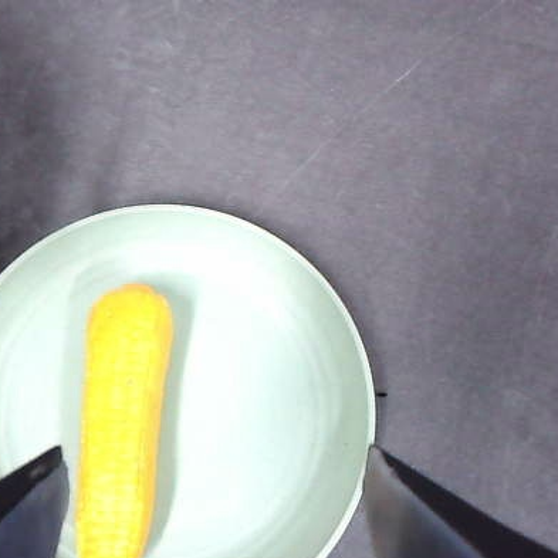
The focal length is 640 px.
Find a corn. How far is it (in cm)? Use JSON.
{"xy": [128, 332], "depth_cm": 28.9}
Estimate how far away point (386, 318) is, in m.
0.332
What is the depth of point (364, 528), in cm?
30.9
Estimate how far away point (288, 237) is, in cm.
34.3
